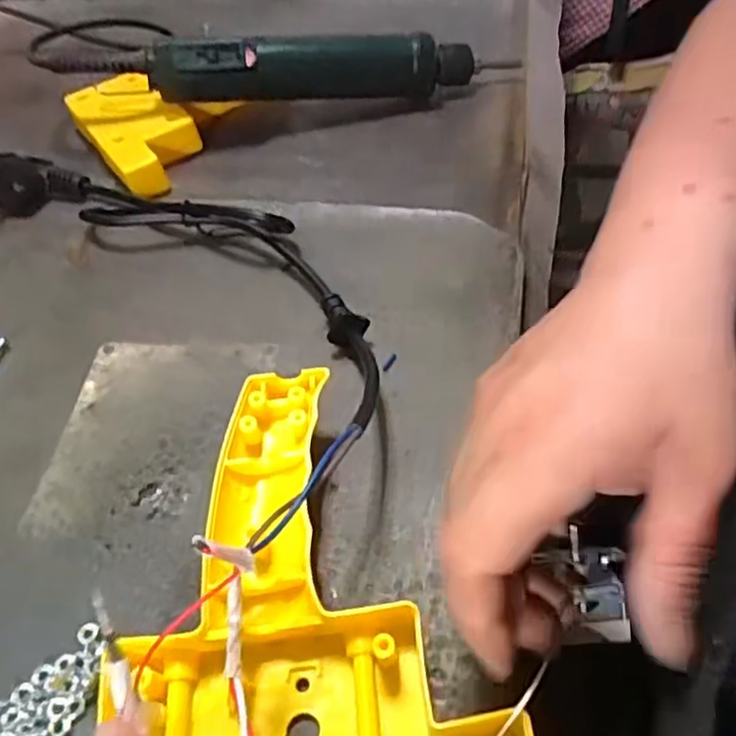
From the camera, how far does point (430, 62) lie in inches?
18.27

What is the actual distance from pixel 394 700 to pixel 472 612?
2.24 inches

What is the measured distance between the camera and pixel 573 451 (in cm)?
17.6

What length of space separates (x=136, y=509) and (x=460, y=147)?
0.312 meters

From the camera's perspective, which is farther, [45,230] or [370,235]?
[45,230]

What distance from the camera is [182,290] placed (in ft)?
1.189

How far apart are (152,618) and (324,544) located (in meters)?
0.065

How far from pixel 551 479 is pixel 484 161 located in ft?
1.012

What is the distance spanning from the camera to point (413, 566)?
249mm

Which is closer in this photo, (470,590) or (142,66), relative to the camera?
(470,590)

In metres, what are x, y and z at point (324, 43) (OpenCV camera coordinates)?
(-0.028, -0.220, 0.451)

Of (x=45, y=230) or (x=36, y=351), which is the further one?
(x=45, y=230)

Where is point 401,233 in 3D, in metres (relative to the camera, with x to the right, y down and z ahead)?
(0.020, -0.075, 0.371)

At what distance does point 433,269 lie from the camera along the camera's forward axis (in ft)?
1.160

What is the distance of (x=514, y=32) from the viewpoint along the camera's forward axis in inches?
21.65

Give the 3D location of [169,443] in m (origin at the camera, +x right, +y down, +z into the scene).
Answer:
(-0.083, 0.032, 0.289)

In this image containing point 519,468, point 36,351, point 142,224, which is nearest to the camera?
point 519,468

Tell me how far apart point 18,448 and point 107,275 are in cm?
11.5

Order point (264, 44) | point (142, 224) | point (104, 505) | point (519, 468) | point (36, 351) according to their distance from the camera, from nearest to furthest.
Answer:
point (519, 468)
point (104, 505)
point (36, 351)
point (142, 224)
point (264, 44)

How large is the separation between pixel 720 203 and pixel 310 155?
0.292 m

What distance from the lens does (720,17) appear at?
30.8 centimetres

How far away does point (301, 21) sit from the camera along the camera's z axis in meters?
0.670

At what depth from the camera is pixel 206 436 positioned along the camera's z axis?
28.8 centimetres
